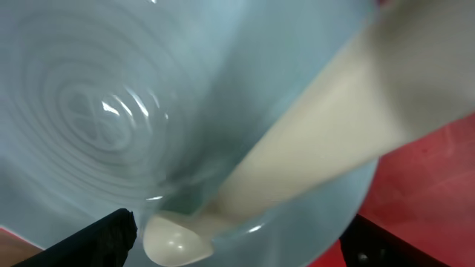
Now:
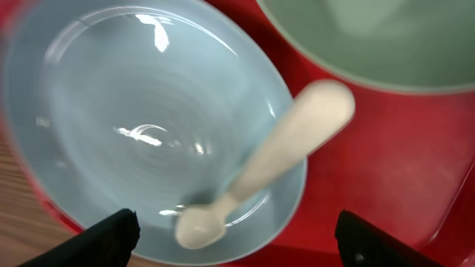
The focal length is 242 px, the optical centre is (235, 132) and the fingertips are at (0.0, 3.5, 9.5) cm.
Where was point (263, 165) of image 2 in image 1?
[285, 167]
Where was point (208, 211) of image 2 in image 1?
[185, 226]
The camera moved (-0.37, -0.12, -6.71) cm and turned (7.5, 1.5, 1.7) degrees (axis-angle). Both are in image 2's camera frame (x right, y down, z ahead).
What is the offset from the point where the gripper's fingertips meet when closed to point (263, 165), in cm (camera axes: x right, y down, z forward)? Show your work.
Same point in image 1: (285, 167)
Lens distortion: small
Corrected for the turn = (285, 167) rotated by (-7.5, -1.5, -1.7) degrees = (281, 198)
Disparity in y = 198 - 165 = 33 px
Pixels from centre = 198 - 132 = 66 px
Depth = (focal length * move down - pixels from centre * move ahead) / disparity = (242 * (-0.12) - 66 * (-6.71)) / 33 = (-29.04 - (-442.86)) / 33 = 413.82 / 33 = 12.5 cm
Right of the camera = (x - centre x) * depth / focal length = (263 - 235) * 12.5 / 242 = 1.4 cm
Down from the camera = (y - centre y) * depth / focal length = (165 - 132) * 12.5 / 242 = 1.7 cm
From the fingertips = (right, down, depth) - fingertips = (1.4, 1.7, 12.5) - (0.0, 3.5, 9.5) = (1.4, -1.8, 3.0) cm
Between the fingers? no
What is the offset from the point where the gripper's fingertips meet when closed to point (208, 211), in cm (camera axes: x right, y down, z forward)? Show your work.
Same point in image 1: (185, 226)
Lens distortion: small
Corrected for the turn = (185, 226) rotated by (-7.5, -1.5, -1.7) degrees = (178, 267)
Disparity in y = 267 - 211 = 56 px
Pixels from centre = 267 - 132 = 135 px
Depth = (focal length * move down - pixels from centre * move ahead) / disparity = (242 * (-0.12) - 135 * (-6.71)) / 56 = (-29.04 - (-905.85)) / 56 = 876.81 / 56 = 15.7 cm
Right of the camera = (x - centre x) * depth / focal length = (208 - 235) * 15.7 / 242 = -1.8 cm
Down from the camera = (y - centre y) * depth / focal length = (211 - 132) * 15.7 / 242 = 5.1 cm
From the fingertips = (right, down, depth) - fingertips = (-1.8, 5.1, 15.7) - (0.0, 3.5, 9.5) = (-1.8, 1.6, 6.2) cm
Between the fingers? no
